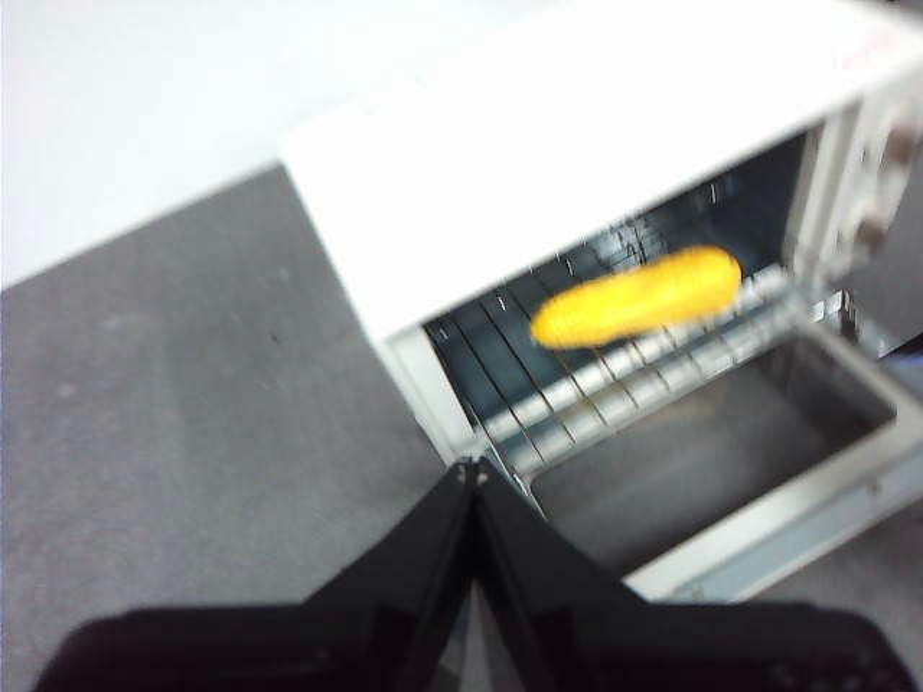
the corn located at [690, 284] offset from fingertips along pointing direction - 0.305 metres
sideways alignment to the corn located at [690, 284] - right: 0.139 metres
gripper lateral delta to the oven located at [600, 140] - right: 0.069 metres
Hand cam up/down from the gripper's centerline for the oven located at [600, 140] - up
fingertip approach offset of the oven located at [600, 140] - 0.269 metres
